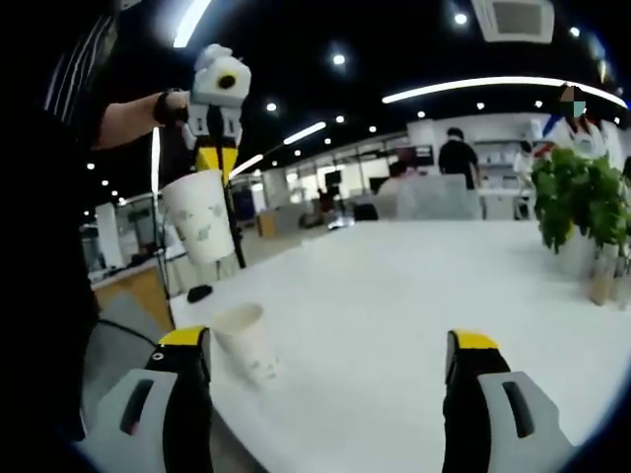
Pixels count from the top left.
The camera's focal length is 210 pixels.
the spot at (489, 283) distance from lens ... 13.9 in.
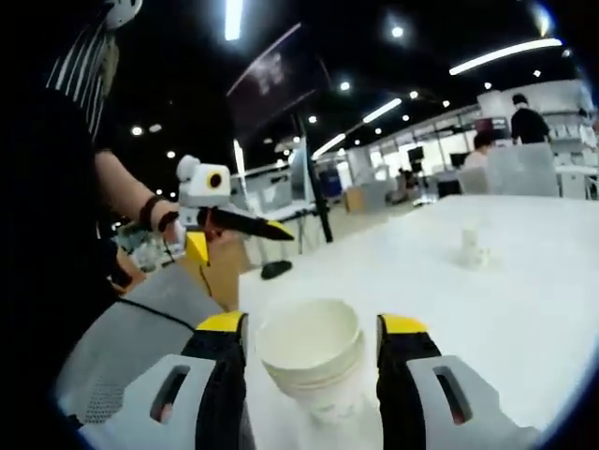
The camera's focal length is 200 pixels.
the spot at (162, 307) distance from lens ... 8.1 in.
